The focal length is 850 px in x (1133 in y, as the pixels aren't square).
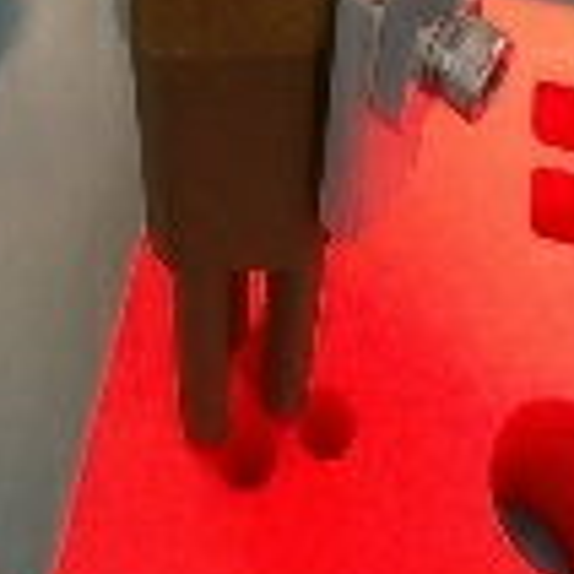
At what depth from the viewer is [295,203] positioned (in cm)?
14.2

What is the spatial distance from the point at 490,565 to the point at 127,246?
144mm

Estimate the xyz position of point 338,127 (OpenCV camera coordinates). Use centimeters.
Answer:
(0.7, -1.8, 12.7)

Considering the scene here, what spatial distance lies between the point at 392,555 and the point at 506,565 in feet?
0.082

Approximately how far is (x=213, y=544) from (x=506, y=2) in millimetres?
157

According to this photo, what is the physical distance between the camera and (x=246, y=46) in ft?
0.393

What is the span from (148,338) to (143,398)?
1.3 centimetres

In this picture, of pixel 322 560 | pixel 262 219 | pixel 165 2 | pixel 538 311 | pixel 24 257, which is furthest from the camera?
pixel 24 257

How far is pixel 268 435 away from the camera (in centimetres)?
20.6

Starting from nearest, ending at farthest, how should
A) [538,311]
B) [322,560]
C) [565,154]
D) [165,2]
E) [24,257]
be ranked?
[165,2], [322,560], [538,311], [565,154], [24,257]

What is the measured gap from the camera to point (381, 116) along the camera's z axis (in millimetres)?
124

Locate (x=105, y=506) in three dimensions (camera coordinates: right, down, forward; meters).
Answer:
(-0.042, 0.038, 0.194)

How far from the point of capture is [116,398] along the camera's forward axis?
0.206 metres

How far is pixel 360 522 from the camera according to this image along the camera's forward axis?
0.196 metres

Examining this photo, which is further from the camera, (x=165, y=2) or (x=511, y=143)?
(x=511, y=143)

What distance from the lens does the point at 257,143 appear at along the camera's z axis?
0.132 meters

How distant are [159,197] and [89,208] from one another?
155 millimetres

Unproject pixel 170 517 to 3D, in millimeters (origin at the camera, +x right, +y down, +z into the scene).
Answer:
(-27, 40, 194)

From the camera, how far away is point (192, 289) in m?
0.162

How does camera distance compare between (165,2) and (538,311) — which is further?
(538,311)

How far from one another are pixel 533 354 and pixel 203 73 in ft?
0.411

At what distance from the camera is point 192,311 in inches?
6.53
